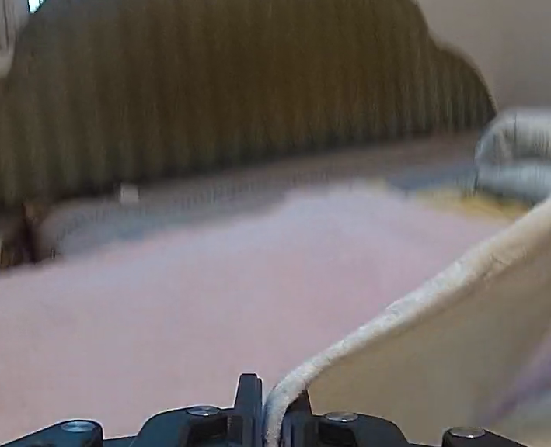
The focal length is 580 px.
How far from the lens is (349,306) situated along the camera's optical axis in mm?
454

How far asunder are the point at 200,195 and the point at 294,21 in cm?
70.2

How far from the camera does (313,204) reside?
0.826 meters

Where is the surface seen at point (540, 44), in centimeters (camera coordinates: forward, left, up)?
(210.4, -107.3, 73.9)

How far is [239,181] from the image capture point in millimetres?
1626

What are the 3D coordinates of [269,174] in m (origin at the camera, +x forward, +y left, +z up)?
(1.712, 0.018, 0.146)

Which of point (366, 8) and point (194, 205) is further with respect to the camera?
point (366, 8)

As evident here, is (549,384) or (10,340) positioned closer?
(549,384)

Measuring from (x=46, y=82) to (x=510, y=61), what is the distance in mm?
1829

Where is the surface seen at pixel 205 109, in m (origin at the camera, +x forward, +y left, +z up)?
(1.628, 0.199, 0.326)

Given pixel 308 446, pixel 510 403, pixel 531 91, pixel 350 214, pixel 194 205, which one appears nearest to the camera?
pixel 308 446

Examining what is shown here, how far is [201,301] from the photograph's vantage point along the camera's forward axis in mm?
496

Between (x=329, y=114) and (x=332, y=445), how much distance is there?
1818 mm

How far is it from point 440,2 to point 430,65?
27.7 centimetres

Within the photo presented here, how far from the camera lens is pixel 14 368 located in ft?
1.325

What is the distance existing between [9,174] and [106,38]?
0.440 m

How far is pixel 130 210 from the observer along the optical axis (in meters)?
1.229

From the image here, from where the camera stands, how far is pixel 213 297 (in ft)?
1.654

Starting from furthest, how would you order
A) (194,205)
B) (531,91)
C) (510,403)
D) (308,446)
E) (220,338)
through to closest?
(531,91) > (194,205) > (220,338) > (510,403) > (308,446)

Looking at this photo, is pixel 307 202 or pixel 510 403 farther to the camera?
pixel 307 202

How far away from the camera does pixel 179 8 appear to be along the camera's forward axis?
154.9 cm

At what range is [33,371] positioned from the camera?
15.58 inches

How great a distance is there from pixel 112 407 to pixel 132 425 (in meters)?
0.031
